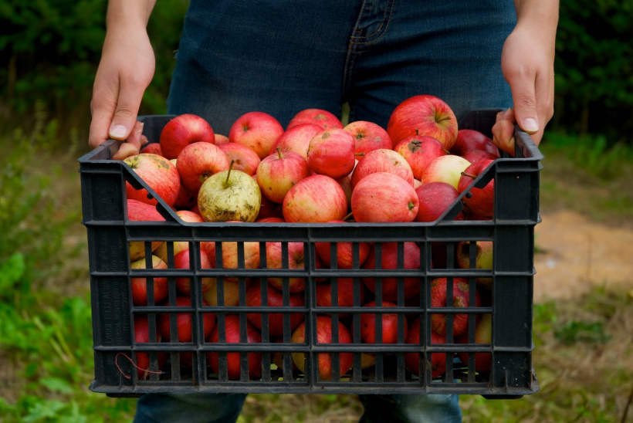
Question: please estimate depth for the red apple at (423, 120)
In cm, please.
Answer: 106

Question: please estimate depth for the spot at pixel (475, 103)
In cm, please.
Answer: 115

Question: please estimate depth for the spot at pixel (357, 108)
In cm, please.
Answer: 124

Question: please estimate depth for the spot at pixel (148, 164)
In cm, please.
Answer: 98

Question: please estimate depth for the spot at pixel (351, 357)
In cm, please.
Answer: 87

